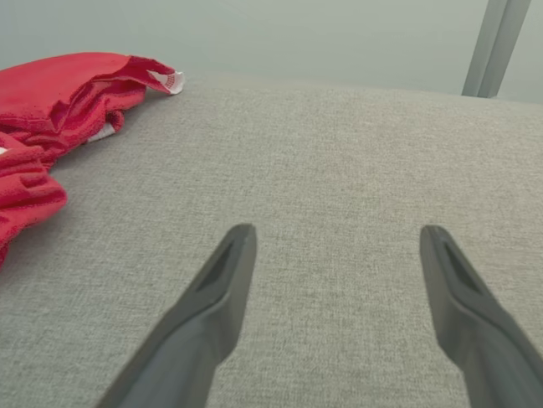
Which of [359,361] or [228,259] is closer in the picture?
[228,259]

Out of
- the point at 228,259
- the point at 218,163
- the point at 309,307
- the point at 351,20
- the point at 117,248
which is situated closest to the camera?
the point at 228,259

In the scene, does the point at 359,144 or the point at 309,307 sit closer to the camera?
the point at 309,307

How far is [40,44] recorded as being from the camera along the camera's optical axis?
77.0cm

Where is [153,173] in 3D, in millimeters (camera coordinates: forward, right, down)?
(274, -75, -19)

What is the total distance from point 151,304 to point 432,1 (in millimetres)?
660

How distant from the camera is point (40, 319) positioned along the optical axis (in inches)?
7.58

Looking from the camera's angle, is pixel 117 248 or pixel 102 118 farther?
pixel 102 118

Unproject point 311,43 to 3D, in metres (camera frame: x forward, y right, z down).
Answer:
(0.705, 0.071, -0.276)

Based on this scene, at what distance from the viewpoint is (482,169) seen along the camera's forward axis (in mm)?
276

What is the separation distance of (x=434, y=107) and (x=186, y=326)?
362 mm

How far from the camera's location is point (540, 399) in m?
0.055

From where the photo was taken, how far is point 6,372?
175 millimetres

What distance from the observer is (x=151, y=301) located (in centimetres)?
19.7

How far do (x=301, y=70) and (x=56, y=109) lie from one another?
1.759 feet

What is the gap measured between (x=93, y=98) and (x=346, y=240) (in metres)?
0.196

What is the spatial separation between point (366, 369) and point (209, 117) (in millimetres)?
238

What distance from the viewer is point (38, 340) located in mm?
184

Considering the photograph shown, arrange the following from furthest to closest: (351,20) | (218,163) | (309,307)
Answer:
1. (351,20)
2. (218,163)
3. (309,307)

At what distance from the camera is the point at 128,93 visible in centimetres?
32.1

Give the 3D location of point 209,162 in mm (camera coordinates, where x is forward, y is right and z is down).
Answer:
(284, -41, -28)

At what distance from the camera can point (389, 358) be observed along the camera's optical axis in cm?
17.0

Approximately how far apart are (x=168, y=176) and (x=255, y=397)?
15.7cm
